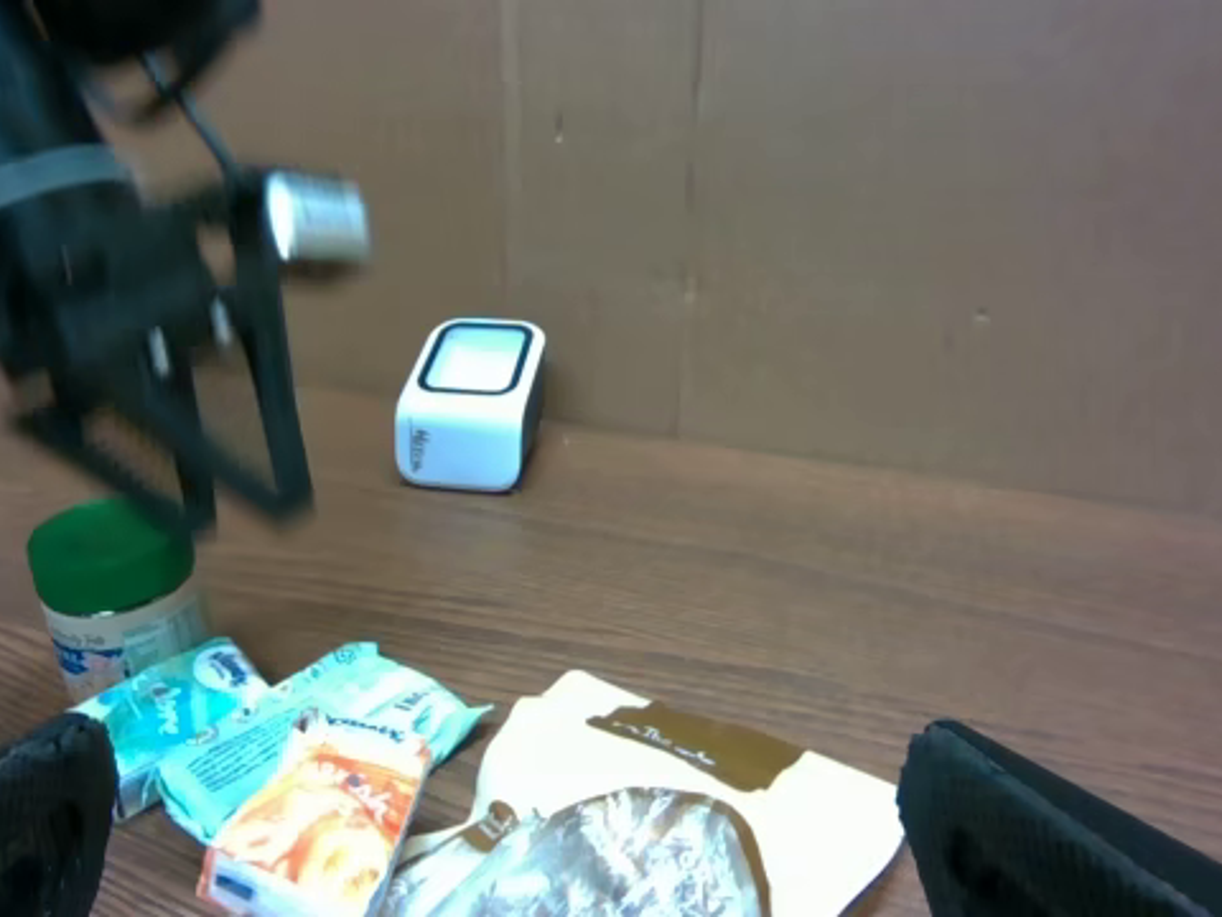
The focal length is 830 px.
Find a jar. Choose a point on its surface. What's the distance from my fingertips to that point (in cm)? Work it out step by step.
Where the fingertips would meet: pixel (513, 758), depth ≈ 9.5 cm
Jar: pixel (110, 564), depth ≈ 34.2 cm
Ahead = object depth - fingertip depth = 34.2 - 9.5 = 24.7 cm
Right of the fingertips ≈ -16.8 cm
Down from the fingertips ≈ 1.1 cm
Total distance = √(ahead² + right² + down²) = √(24.7² + (-16.8)² + 1.1²) = 29.9 cm
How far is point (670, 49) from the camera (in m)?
0.547
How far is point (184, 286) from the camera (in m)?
0.248
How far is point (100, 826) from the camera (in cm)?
9.2
